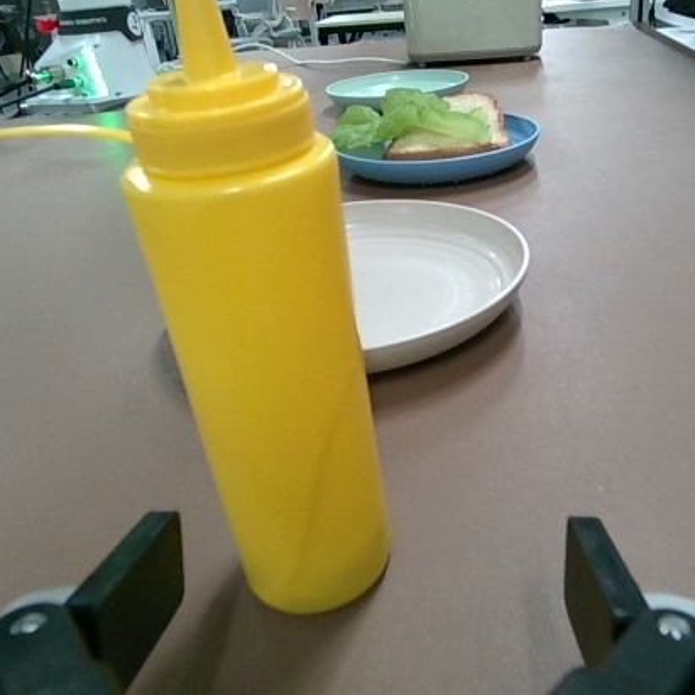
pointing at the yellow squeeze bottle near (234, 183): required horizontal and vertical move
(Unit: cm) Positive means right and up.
(-2.6, 8.5)

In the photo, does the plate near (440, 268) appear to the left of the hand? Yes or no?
No.

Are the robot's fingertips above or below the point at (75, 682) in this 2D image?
Above.

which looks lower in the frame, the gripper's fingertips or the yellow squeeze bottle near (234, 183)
The gripper's fingertips.

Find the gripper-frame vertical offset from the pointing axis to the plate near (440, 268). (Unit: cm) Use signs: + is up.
4.7

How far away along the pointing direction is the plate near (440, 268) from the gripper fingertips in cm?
23.4

